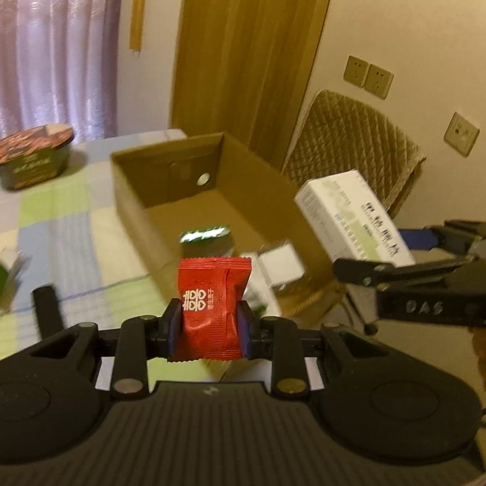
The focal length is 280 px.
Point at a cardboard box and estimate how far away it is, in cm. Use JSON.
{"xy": [156, 232], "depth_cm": 29.0}
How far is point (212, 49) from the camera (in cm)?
62.4
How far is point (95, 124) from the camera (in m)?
1.386
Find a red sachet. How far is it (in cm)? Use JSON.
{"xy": [211, 305], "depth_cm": 14.7}
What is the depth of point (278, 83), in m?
0.797
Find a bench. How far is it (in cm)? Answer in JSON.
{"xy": [66, 232], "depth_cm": 43.4}
